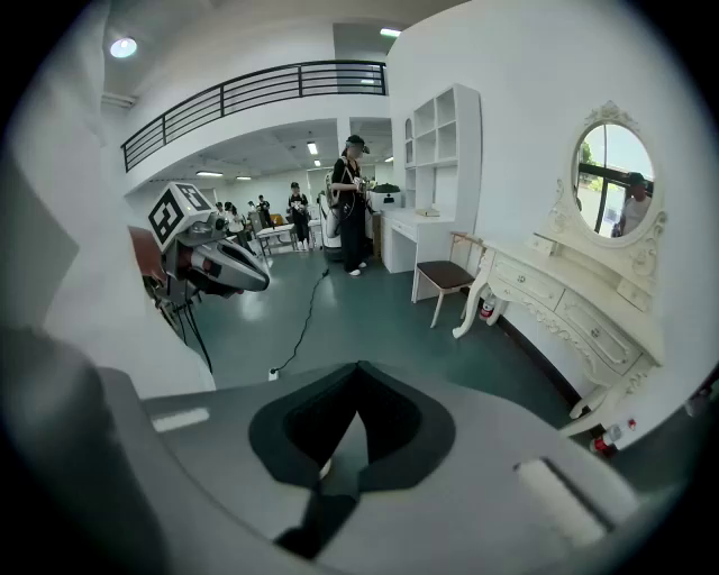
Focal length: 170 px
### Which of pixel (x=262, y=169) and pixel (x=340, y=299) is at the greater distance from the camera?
Pixel (x=262, y=169)

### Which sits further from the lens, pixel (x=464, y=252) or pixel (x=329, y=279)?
Pixel (x=329, y=279)

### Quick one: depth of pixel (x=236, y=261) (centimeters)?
20 cm

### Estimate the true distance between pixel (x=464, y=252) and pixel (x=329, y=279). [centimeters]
155 cm

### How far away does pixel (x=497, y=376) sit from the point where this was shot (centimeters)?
88 cm

